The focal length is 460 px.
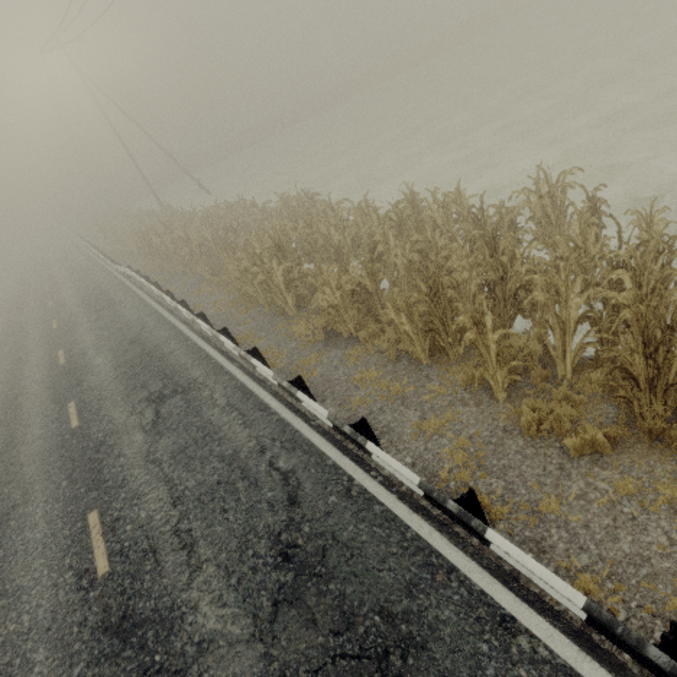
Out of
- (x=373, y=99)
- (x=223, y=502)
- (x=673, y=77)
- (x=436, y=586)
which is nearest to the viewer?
(x=436, y=586)

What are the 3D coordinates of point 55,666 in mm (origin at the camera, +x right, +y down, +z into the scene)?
(-3599, 4220, 5944)

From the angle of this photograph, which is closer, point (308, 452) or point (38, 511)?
point (308, 452)

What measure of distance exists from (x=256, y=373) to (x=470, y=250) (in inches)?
211

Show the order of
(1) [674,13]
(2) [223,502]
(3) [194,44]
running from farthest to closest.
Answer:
(3) [194,44] → (1) [674,13] → (2) [223,502]

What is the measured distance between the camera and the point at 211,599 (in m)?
5.72

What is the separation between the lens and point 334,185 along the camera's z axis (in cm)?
2615

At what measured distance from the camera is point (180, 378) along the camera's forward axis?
11762mm

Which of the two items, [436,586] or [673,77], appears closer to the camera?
[436,586]

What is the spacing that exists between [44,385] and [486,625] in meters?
15.8

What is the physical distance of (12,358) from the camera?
2057 centimetres

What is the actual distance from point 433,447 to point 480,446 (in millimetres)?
713

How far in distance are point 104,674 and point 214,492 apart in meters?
2.63

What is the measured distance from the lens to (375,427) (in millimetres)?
7459

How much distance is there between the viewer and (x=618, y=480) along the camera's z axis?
4.90m

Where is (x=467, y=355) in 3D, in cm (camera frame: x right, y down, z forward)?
(230, 32, 797)

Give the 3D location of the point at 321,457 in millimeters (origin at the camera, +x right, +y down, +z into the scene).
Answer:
(-235, 1891, 7162)

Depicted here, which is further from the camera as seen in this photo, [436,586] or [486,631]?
[436,586]

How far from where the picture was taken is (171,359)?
13044mm

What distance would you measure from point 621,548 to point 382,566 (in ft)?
8.32
